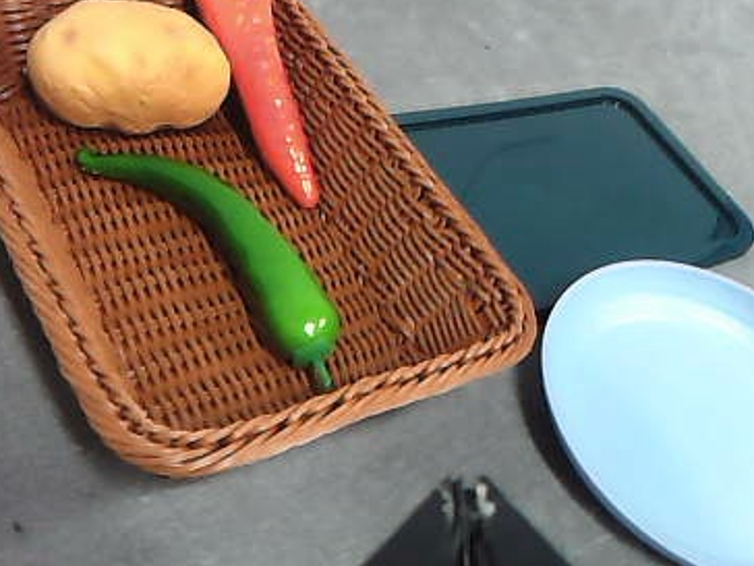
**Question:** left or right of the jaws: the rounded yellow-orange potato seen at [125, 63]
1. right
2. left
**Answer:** 2. left

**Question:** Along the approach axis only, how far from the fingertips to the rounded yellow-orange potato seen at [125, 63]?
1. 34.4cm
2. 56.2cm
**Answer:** 1. 34.4cm

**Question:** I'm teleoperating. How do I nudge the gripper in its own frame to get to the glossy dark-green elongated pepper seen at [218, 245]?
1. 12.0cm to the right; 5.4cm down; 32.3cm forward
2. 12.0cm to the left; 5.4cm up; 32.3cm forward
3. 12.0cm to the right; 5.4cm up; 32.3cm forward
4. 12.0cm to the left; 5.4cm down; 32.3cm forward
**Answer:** 4. 12.0cm to the left; 5.4cm down; 32.3cm forward

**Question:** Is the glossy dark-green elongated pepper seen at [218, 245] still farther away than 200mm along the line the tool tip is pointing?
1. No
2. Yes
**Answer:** 2. Yes

